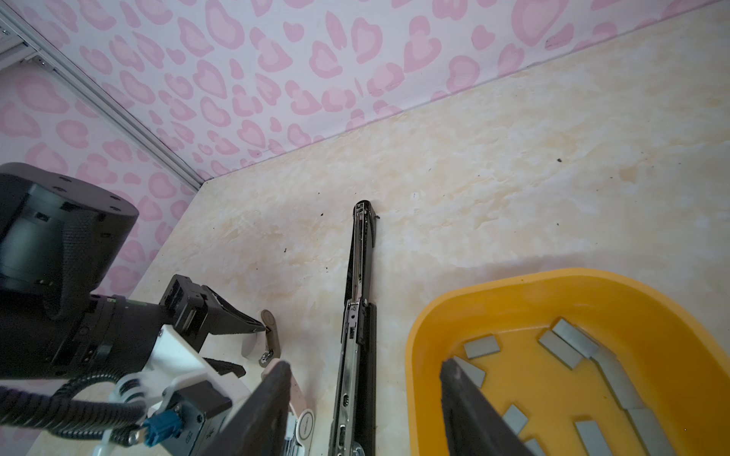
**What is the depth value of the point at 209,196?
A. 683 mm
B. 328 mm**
A

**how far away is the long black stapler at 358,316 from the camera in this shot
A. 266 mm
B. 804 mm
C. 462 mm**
A

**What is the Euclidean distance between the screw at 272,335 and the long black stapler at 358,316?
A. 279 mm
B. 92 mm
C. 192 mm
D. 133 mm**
D

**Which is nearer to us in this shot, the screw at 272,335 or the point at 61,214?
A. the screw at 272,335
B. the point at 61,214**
B

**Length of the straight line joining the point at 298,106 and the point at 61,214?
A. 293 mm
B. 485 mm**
B

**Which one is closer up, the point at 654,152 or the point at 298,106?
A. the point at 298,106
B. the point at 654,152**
B

